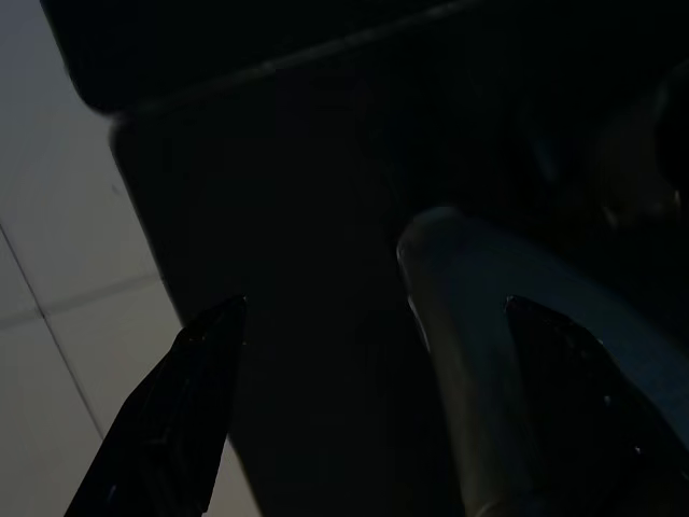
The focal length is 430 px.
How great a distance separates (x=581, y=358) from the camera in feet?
0.262

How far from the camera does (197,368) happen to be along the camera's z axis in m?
0.079

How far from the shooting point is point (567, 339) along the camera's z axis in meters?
0.085

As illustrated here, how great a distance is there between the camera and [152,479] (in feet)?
0.221

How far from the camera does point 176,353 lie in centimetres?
8.3

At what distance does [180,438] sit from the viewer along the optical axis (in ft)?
0.234
